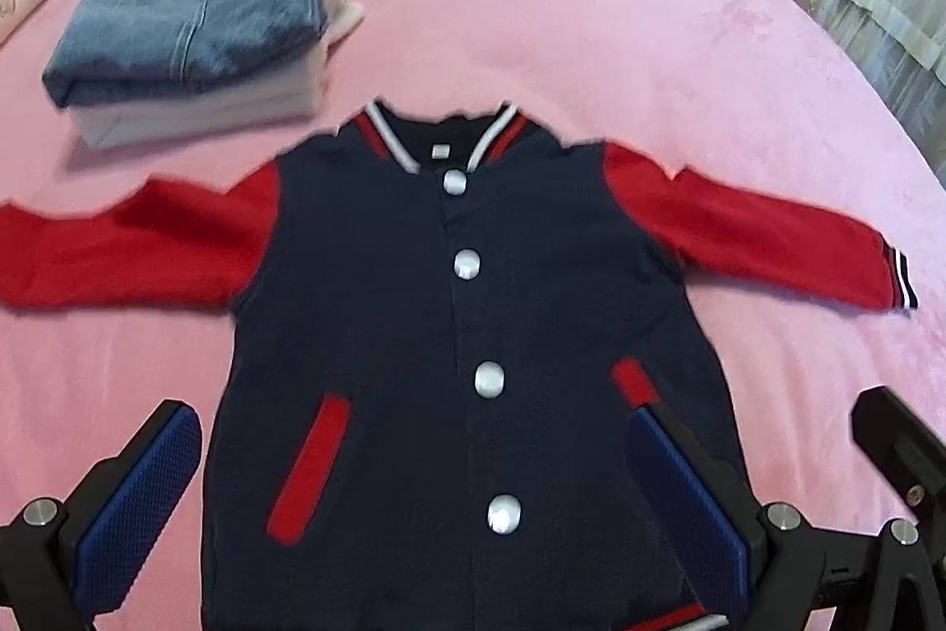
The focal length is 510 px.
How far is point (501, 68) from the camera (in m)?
0.469
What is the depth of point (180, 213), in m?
0.340
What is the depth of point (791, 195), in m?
0.357
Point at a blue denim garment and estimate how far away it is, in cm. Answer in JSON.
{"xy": [187, 14], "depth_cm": 41.4}
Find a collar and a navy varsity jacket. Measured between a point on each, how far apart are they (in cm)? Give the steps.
Collar: at (457, 141), depth ≈ 39.3 cm
Navy varsity jacket: at (457, 303), depth ≈ 30.9 cm
Difference across the image ≈ 12.2 cm
Depth difference = 39.3 − 30.9 = 8.4 cm
Total distance = √(difference across the image² + depth difference²) = √(12.2² + 8.4²) = 14.8 cm
